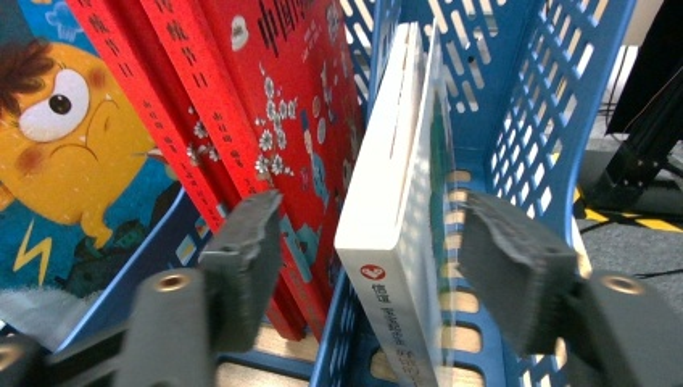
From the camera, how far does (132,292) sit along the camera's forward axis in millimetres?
137

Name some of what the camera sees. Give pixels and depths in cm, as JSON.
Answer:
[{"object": "white book", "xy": [387, 234], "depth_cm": 8.5}, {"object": "red book", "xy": [302, 104], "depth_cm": 14.1}]

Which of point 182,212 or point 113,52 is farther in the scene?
point 182,212

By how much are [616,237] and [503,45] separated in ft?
3.426

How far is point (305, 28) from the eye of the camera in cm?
15.2

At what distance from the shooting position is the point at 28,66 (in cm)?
14.2

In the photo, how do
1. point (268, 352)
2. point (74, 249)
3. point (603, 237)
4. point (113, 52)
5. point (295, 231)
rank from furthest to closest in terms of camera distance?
point (603, 237), point (268, 352), point (74, 249), point (295, 231), point (113, 52)

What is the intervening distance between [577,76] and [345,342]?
0.493 ft

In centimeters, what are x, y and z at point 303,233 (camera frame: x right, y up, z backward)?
(-1.4, -1.6, -13.7)

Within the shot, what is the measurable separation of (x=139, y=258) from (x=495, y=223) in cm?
13.1

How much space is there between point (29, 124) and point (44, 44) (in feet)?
0.114

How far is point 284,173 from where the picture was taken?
4.76 inches

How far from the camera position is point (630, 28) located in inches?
45.84

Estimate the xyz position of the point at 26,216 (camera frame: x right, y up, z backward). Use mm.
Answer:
(-131, -10, -145)

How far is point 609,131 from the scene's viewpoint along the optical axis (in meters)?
1.119

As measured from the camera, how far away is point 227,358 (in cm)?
19.3

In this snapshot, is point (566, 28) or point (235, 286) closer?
point (235, 286)

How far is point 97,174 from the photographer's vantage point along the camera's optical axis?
16.9 cm
